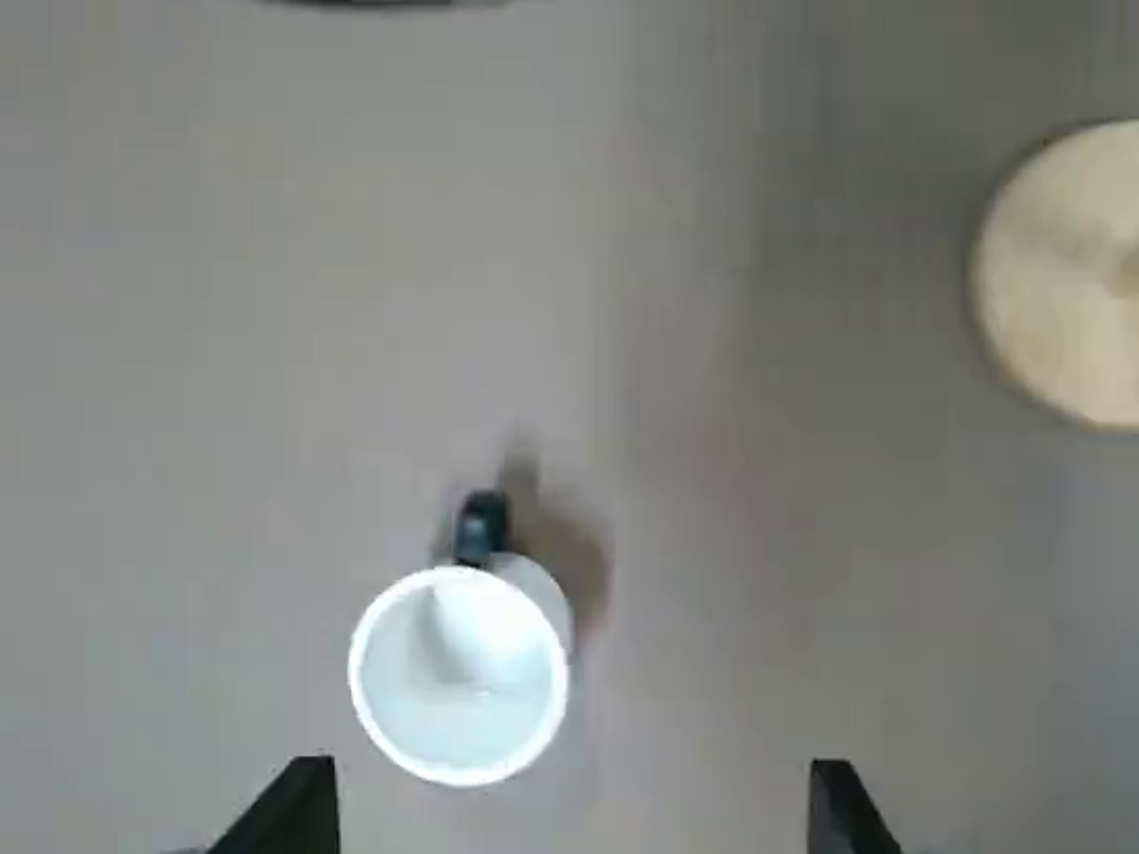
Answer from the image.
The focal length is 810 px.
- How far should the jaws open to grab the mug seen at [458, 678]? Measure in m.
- I'd put it at 0.115 meters.
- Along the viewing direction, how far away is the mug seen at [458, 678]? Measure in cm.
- It's 43.4 centimeters away.
